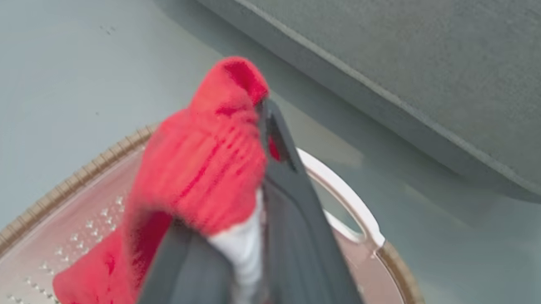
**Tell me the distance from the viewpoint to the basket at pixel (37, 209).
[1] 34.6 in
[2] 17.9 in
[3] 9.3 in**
3

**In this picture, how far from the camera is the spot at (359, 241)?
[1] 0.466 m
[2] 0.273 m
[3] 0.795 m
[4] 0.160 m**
2

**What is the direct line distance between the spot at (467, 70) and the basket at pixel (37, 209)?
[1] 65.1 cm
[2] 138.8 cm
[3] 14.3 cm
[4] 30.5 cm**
4

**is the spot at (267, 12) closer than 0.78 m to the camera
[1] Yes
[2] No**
1

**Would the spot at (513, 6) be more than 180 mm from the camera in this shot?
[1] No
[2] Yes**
2

